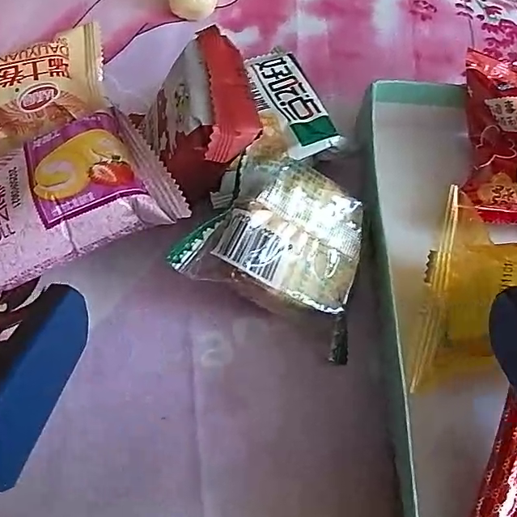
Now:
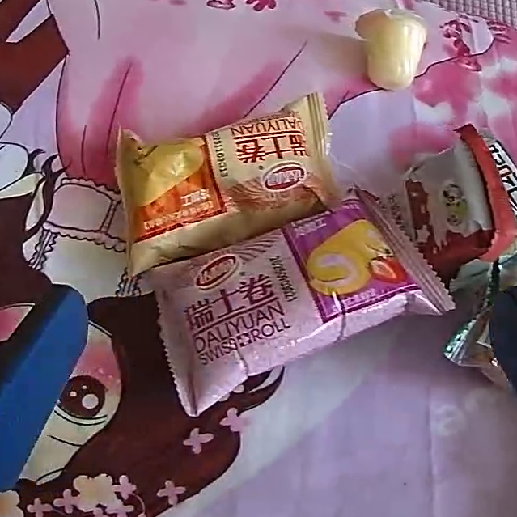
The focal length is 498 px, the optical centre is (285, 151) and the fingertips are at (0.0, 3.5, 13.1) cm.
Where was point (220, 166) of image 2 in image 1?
out of view
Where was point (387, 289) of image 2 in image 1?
[106, 193]
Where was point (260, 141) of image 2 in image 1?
[21, 67]
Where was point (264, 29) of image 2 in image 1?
out of view
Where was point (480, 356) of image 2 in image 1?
[219, 270]
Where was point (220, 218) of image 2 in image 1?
out of view
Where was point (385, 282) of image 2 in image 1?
[104, 186]
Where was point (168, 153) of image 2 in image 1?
out of view
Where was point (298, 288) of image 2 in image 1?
[24, 194]
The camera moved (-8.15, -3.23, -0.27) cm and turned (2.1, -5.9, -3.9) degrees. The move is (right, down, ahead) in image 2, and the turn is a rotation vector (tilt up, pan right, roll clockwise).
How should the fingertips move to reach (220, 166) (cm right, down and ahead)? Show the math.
Same point in image 1: out of view, so can't triangulate
Depth ≈ 19.9 cm
Right of the camera = (x - centre x) · depth / focal length = (220 - 285) · 19.9 / 498 = -2.6 cm
Down from the camera = (y - centre y) · depth / focal length = (166 - 151) · 19.9 / 498 = 0.6 cm
From the fingertips = (right, down, depth) - fingertips = (-2.6, 0.6, 19.9) - (0.0, 3.5, 13.1) = (-2.6, -2.9, 6.8) cm
Between the fingers? no
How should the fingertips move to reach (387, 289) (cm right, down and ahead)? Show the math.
Same point in image 1: (106, 193)
Lens distortion: small
Without the rotation = (106, 193) rotated by (-2.1, 5.9, 3.9) degrees = (159, 200)
Disparity in x = 159 - 387 = -228 px
Pixels from centre = 159 - 285 = -126 px
Depth = (focal length · move right - pixels from centre · move ahead) / disparity = (498 · (-8.15) - (-126) · (-0.27)) / (-228) = (-4058.7 - 34.02) / (-228) = -4092.72 / (-228) = 18.0 cm
Right of the camera ≈ 3.9 cm
Down from the camera ≈ 5.2 cm
From the fingertips = (right, down, depth) - fingertips = (3.9, 5.2, 18.0) - (0.0, 3.5, 13.1) = (3.9, 1.7, 4.9) cm
Between the fingers? no
